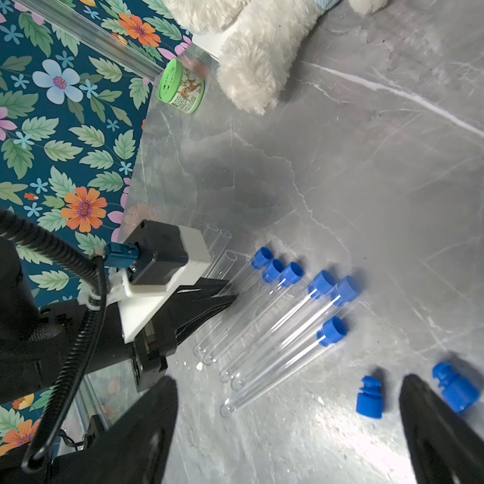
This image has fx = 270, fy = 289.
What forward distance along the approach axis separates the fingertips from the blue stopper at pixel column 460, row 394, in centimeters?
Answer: 2.7 cm
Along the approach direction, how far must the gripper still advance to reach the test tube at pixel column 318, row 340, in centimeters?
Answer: 8.5 cm
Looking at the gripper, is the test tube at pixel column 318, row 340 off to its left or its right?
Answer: right
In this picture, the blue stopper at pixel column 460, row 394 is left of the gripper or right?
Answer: right
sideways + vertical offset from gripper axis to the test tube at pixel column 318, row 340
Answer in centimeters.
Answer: right by 2.6 cm, then down by 6.6 cm
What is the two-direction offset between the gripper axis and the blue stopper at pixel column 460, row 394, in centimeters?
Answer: right by 8.9 cm, then down by 3.9 cm
